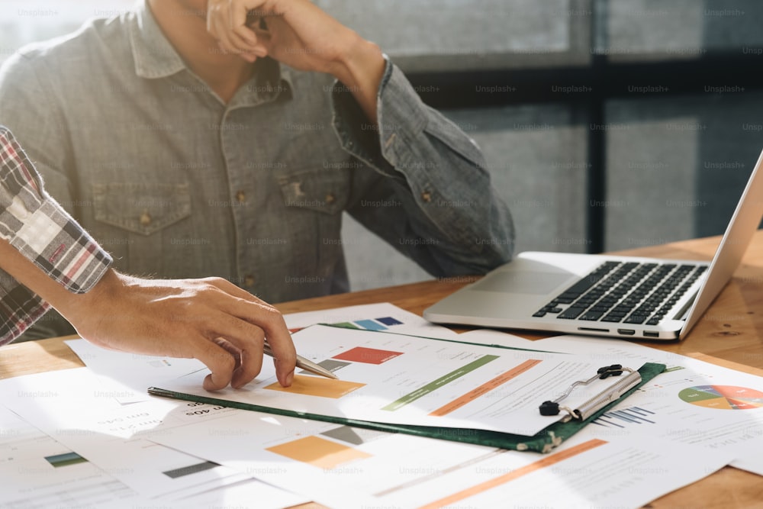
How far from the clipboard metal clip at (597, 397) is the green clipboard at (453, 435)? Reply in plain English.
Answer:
Roughly 11.0 cm.
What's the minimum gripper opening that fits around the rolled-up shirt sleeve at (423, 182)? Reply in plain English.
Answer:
15.3 cm
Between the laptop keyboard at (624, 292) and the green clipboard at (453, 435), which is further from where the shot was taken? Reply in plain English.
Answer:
It's the laptop keyboard.
